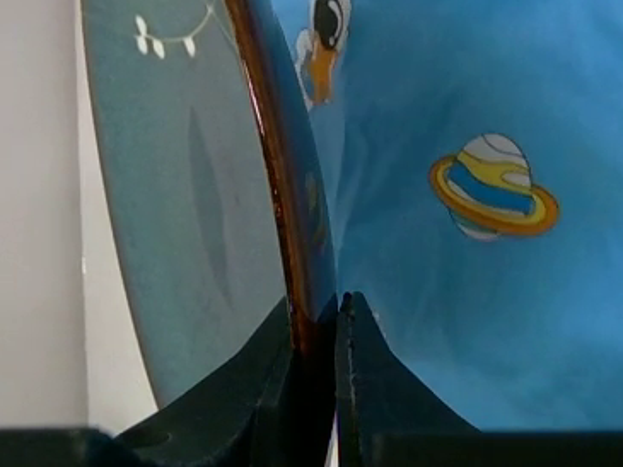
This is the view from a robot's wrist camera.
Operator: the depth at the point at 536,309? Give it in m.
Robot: Close to 0.209 m.
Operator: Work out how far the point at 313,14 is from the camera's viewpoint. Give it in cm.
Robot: Roughly 30.4 cm.
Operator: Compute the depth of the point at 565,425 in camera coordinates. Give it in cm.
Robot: That's 20.2 cm.
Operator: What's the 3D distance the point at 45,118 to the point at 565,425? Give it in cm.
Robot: Roughly 67.8 cm in a straight line.
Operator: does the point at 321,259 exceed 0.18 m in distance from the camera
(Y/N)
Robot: N
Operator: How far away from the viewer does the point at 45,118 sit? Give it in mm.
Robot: Its depth is about 743 mm.
